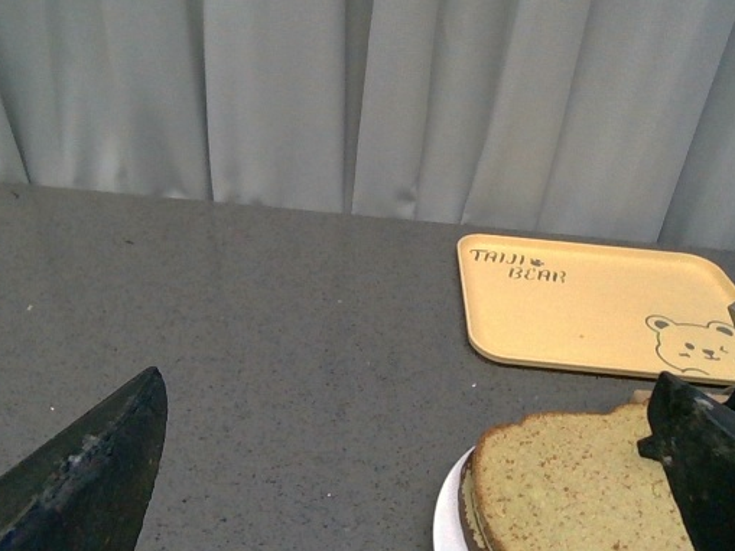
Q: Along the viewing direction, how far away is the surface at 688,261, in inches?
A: 27.7
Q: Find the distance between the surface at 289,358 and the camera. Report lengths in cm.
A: 51.9
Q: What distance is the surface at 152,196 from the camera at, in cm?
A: 77.9
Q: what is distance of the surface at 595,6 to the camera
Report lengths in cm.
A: 60.9
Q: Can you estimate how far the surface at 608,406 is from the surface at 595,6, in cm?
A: 41.0
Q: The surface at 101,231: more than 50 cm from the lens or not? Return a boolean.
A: True
